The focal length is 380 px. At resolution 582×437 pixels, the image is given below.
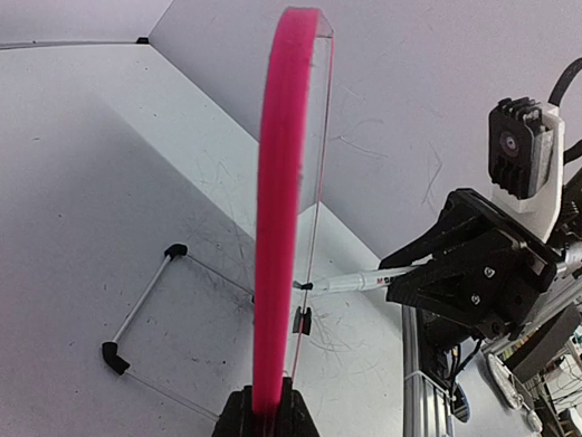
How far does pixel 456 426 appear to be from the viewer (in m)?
0.502

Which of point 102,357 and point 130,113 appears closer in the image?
point 102,357

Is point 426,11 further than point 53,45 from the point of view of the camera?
Yes

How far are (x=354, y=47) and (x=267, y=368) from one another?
0.667 m

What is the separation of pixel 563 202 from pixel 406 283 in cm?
15.1

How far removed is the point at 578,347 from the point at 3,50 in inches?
137.00

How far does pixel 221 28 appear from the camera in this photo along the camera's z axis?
0.673 m

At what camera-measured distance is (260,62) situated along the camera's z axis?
26.91 inches

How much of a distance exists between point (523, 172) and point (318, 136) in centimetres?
53.8

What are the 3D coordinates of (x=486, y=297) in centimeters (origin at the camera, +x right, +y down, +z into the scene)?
(12.5, 5.1, 21.8)

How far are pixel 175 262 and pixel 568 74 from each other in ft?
1.173

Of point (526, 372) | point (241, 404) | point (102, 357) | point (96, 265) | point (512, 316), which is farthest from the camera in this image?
point (526, 372)

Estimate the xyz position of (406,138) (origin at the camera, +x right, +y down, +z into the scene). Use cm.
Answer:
(21.4, -14.7, 67.3)

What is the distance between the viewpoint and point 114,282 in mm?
287

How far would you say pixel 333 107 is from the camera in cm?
68.4

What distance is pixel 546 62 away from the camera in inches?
21.69

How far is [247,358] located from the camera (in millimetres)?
337

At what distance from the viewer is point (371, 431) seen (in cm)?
38.0

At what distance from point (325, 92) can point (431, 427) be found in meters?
0.581

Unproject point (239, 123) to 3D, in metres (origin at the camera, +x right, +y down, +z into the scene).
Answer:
(-0.100, -0.187, 0.728)

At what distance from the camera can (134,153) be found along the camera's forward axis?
42.0 cm

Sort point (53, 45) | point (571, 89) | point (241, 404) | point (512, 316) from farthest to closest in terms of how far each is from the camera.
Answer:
1. point (571, 89)
2. point (53, 45)
3. point (512, 316)
4. point (241, 404)

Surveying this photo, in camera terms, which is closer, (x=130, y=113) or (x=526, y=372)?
(x=130, y=113)
